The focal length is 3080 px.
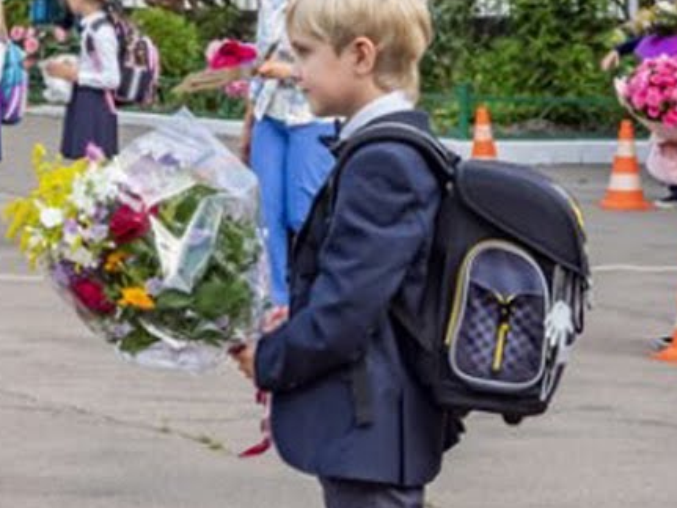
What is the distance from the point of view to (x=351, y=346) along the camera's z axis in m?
5.90

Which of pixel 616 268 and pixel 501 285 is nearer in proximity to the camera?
pixel 501 285

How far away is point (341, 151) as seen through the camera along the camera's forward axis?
599cm

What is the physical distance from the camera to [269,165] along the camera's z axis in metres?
13.0

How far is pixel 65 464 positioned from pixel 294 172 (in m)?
2.72

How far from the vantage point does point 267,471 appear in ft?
34.5

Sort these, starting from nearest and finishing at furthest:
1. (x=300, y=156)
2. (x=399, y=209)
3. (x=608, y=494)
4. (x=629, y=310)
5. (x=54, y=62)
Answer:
(x=399, y=209), (x=608, y=494), (x=300, y=156), (x=629, y=310), (x=54, y=62)

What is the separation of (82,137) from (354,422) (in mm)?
12941

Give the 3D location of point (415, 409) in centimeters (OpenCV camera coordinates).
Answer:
(15, 30, 602)

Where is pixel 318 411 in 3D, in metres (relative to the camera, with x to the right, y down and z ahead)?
(-0.04, 0.31, 6.00)

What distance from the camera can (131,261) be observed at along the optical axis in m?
6.24

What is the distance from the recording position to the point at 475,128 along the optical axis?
24377 mm

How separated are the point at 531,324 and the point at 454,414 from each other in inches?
14.0

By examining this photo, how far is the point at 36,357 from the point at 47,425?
1840mm

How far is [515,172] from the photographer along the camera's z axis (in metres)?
6.00

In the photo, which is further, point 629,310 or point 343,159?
point 629,310

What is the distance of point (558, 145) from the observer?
25870mm

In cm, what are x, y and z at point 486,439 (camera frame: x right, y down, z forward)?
(55, 69, 1140)

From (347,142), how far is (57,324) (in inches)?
334

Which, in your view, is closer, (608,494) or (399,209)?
(399,209)

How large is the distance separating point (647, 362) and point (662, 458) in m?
2.62

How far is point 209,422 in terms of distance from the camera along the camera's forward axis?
11.6 meters

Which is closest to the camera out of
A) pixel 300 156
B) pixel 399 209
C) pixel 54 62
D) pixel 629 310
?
pixel 399 209
